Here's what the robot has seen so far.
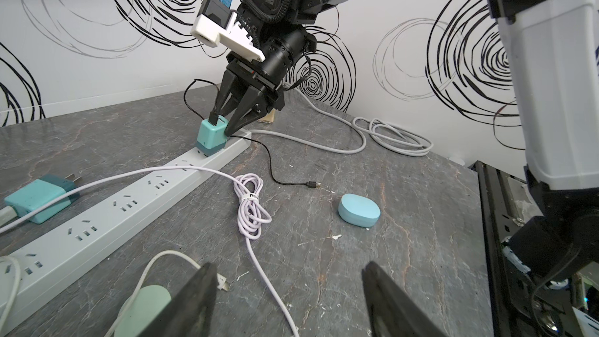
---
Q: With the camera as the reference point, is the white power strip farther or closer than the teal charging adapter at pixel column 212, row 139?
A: closer
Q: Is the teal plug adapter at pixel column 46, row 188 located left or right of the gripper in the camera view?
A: left
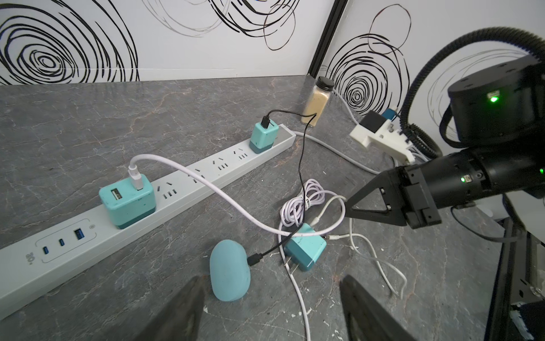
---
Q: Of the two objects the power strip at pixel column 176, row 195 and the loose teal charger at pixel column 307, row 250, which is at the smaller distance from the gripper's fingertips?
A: the loose teal charger
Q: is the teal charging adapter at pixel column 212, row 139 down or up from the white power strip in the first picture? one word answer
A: up
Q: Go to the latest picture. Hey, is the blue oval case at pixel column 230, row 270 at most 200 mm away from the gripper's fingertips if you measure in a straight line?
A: yep
